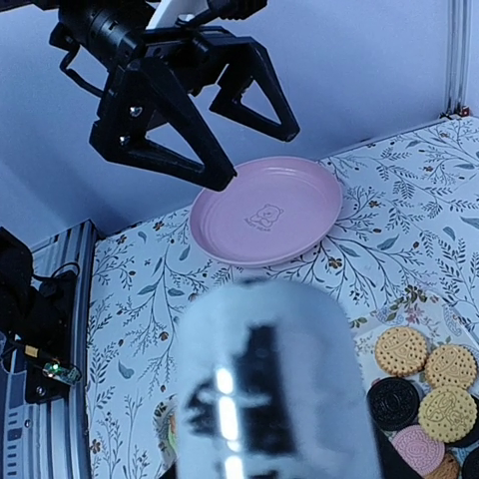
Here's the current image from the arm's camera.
Would turning the camera left reduce the error in centring the tan round cookie @ column 399, row 348?
(A) no
(B) yes
(A) no
Does the left side of the frame lie nearer to the floral tray @ column 422, row 311 than the right side does?
(A) no
(B) yes
(A) no
